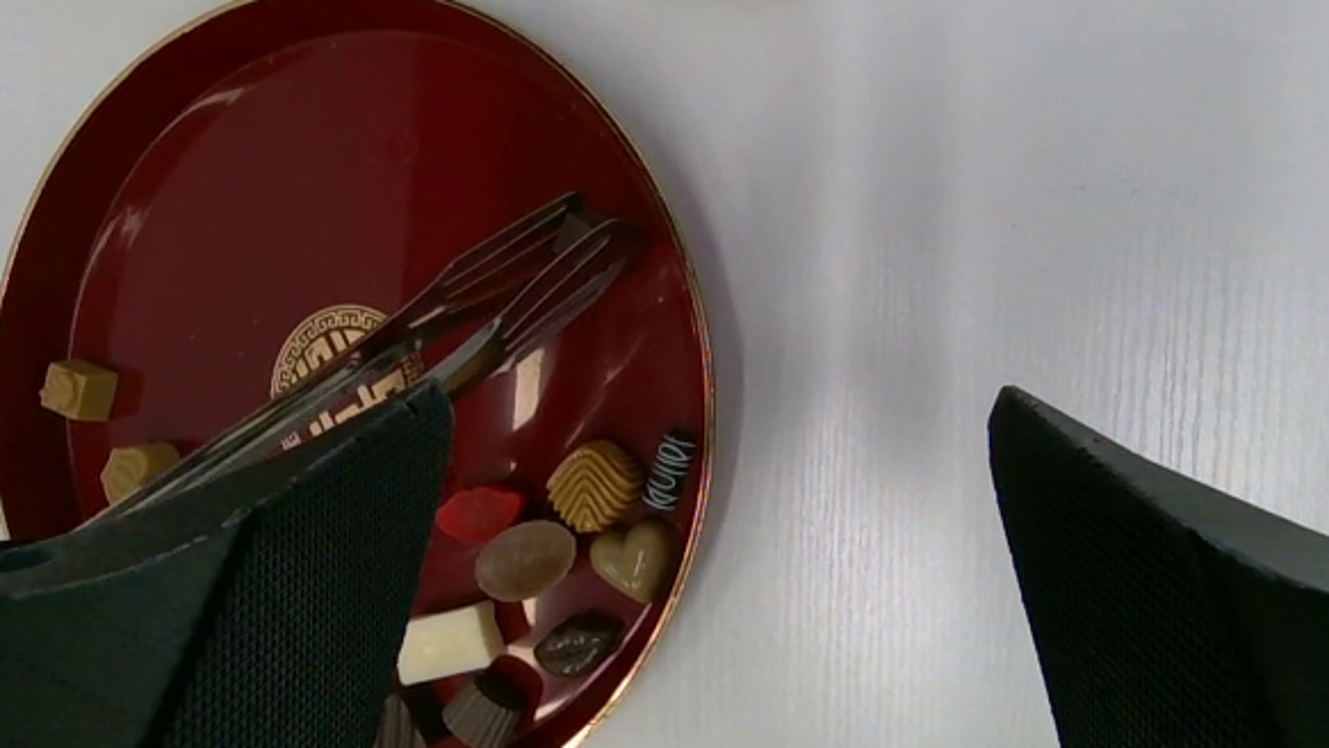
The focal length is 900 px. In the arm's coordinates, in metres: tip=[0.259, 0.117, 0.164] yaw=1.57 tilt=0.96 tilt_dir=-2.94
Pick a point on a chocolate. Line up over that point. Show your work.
Chocolate: pixel (584, 639)
Where the gripper would land: (849, 380)
Gap right in the picture ≈ -0.088 m
Gap up in the picture ≈ -0.089 m
Picture right, in the arm's axes = (cos(yaw), sin(yaw)) = (cos(1.57), sin(1.57)) = (0.001, 1.000)
Picture up, in the arm's axes = (-sin(yaw), cos(yaw)) = (-1.000, 0.001)
Move = gap right × picture right + gap up × picture up = -0.088 × (0.001, 1.000) + (-0.089) × (-1.000, 0.001) = (0.089, -0.088) m
Target = tip + move = (0.259, 0.117) + (0.089, -0.088) = (0.348, 0.029) m
Length of the move = √(0.089² + (-0.088)²) = 0.125 m
Lined up before moving (within 0.02 m)? 0.125 ≥ 0.02, so no
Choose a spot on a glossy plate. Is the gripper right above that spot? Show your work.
Glossy plate: pixel (270, 183)
Where the gripper would land: (849, 380)
Gap right in the picture ≈ -0.228 m
Gap up in the picture ≈ 0.073 m
Picture right, in the arm's axes = (cos(yaw), sin(yaw)) = (cos(1.57), sin(1.57)) = (0.001, 1.000)
Picture up, in the arm's axes = (-sin(yaw), cos(yaw)) = (-1.000, 0.001)
Move = gap right × picture right + gap up × picture up = -0.228 × (0.001, 1.000) + 0.073 × (-1.000, 0.001) = (-0.073, -0.228) m
Target = tip + move = (0.259, 0.117) + (-0.073, -0.228) = (0.186, -0.111) m
Length of the move = √((-0.073)² + (-0.228)²) = 0.239 m
Lined up (within 0.02 m)? 0.239 ≥ 0.02, so no
